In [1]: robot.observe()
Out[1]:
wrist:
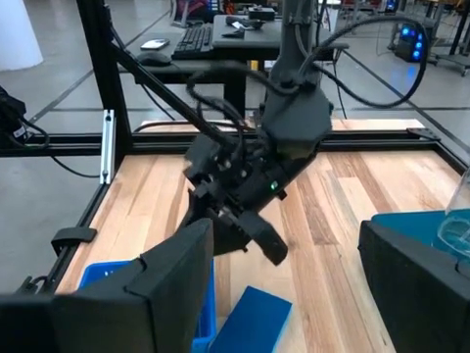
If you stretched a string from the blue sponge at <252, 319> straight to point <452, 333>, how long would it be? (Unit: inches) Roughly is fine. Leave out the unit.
14

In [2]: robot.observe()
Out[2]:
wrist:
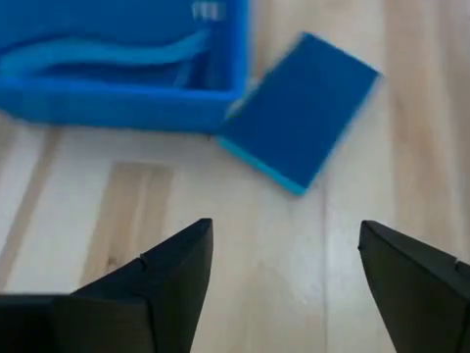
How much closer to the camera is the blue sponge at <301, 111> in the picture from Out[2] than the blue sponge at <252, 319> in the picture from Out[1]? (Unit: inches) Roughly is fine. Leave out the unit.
7

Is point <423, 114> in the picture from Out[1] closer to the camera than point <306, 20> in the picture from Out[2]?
no

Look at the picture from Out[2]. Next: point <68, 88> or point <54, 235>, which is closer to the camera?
point <68, 88>

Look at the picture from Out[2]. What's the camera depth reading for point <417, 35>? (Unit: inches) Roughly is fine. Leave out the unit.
10

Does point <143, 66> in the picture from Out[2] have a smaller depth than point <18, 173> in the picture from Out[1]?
yes

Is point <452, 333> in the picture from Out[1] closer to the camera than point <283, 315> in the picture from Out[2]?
yes

